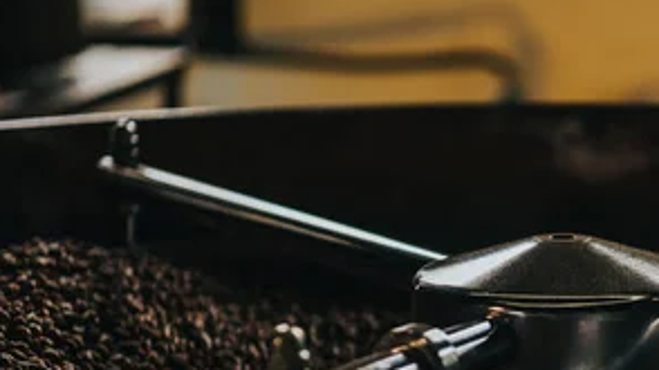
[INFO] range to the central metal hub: 1.7 m
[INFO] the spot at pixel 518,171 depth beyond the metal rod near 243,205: 0.4 m
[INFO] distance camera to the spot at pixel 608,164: 2.5 m
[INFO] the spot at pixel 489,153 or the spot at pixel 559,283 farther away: The spot at pixel 489,153
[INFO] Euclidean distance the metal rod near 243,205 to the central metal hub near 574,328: 0.4 m
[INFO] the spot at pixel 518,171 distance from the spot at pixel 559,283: 0.7 m
